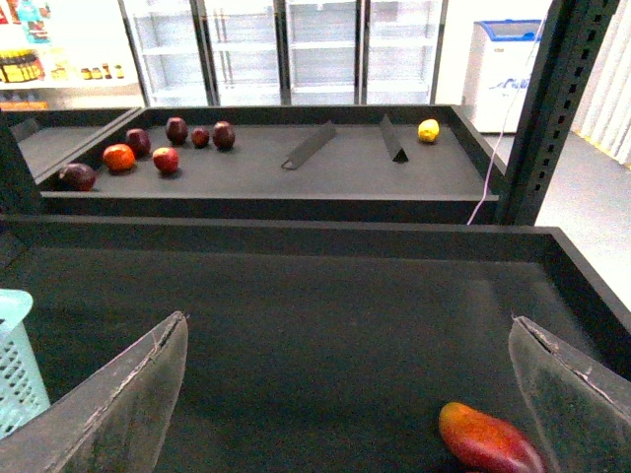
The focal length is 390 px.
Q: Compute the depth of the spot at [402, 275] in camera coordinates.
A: 29.6 inches.
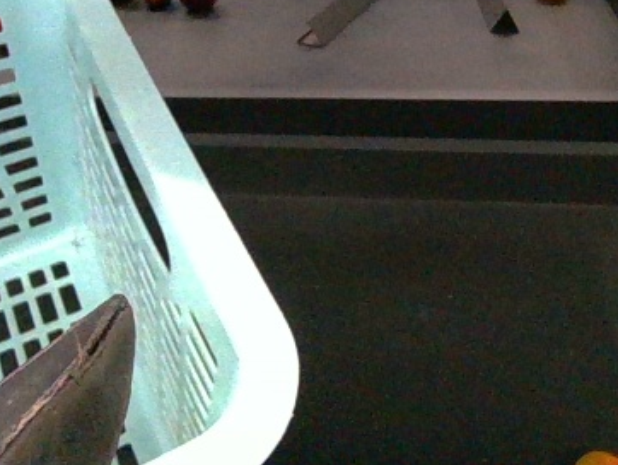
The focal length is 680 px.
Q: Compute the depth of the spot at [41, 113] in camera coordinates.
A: 15.1 inches.
